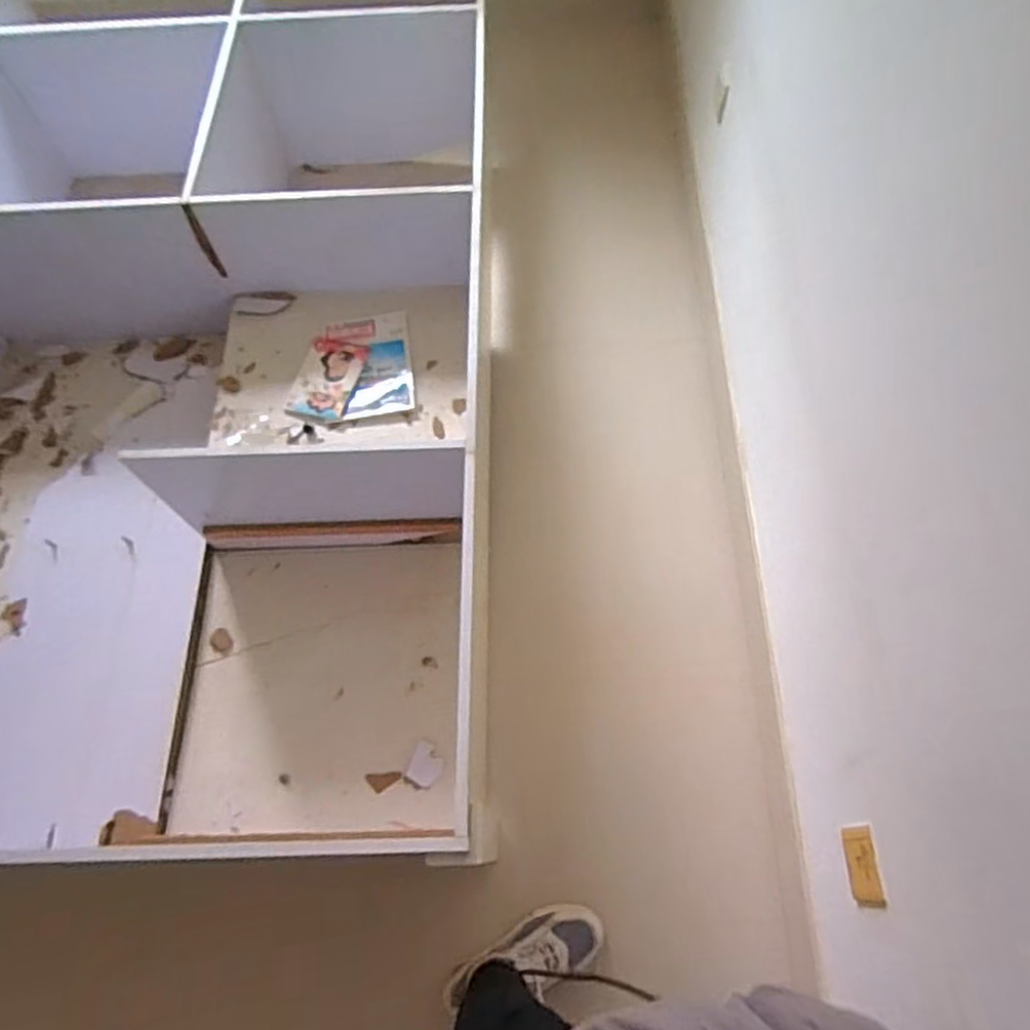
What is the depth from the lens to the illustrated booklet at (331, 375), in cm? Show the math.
Opposite edges: (344, 341), (308, 422)
Actual span across the view ≈ 19.2 cm
Apparent span = √((344 − 308)² + (422 − 341)²) = 89 px
Focal length ≈ 700 px
Distance = focal length × actual span / apparent span = 700 × 19.2 / 89 = 151.0 cm
